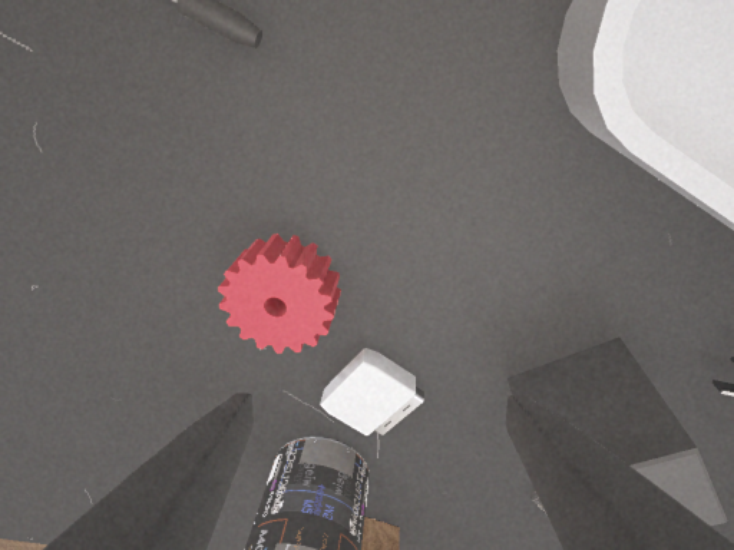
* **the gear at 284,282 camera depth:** 155 mm.
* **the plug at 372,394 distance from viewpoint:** 188 mm.
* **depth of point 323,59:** 135 mm.
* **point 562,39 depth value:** 123 mm.
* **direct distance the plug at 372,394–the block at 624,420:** 98 mm.
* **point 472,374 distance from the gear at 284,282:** 98 mm.
